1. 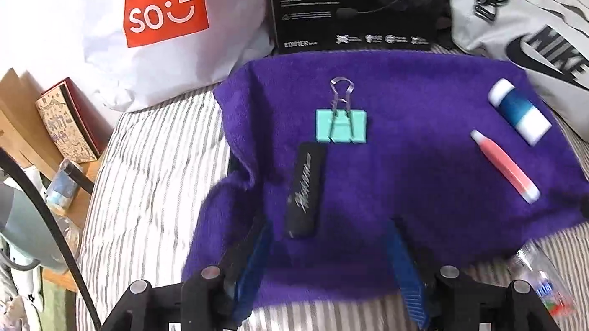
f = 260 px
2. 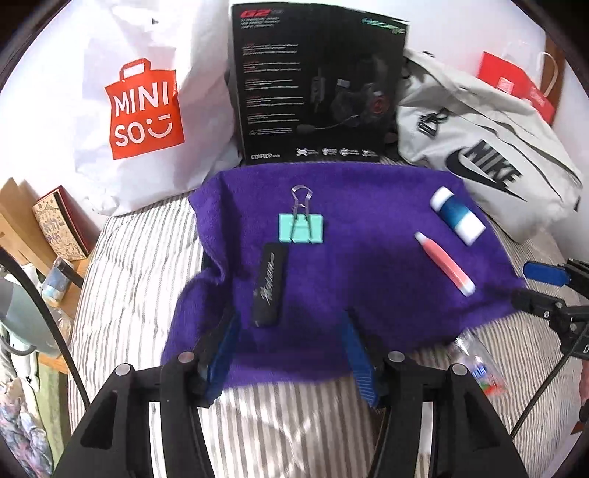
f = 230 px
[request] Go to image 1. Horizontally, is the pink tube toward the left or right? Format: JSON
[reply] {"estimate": "right"}
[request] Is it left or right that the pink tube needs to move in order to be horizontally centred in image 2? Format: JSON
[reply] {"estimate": "left"}
